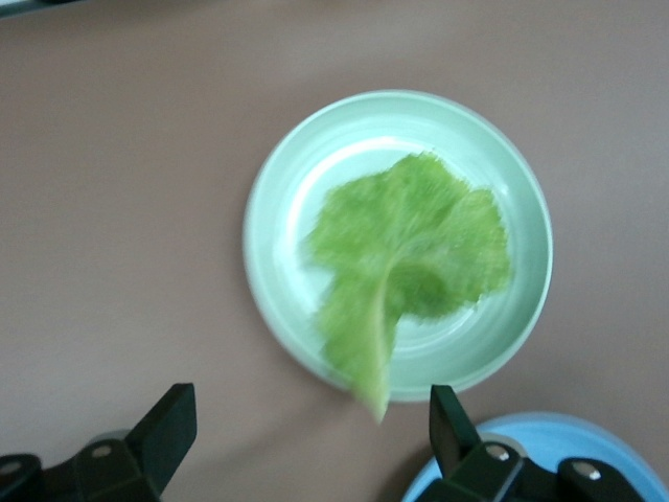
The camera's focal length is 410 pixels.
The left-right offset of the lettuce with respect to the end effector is 0.052 meters to the right.
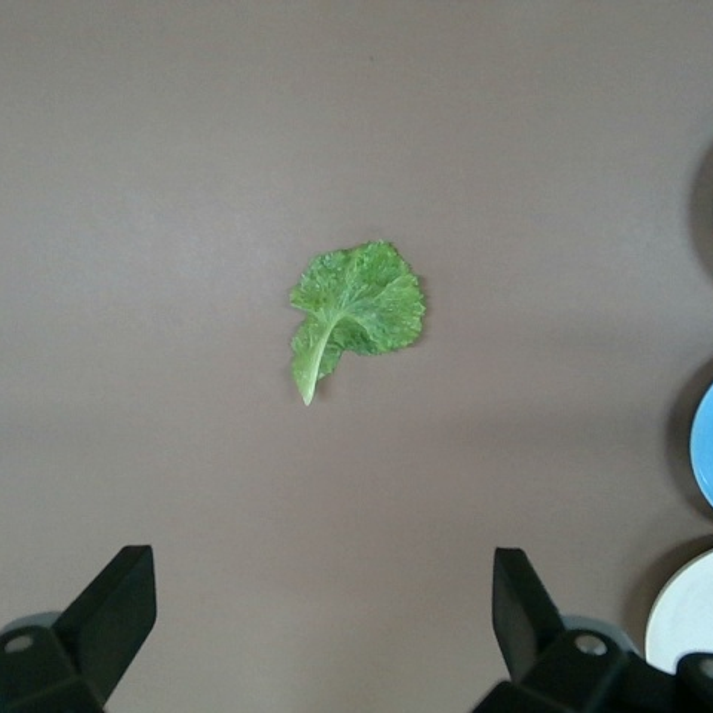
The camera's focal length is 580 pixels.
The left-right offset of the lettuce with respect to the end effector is 0.006 meters to the right.
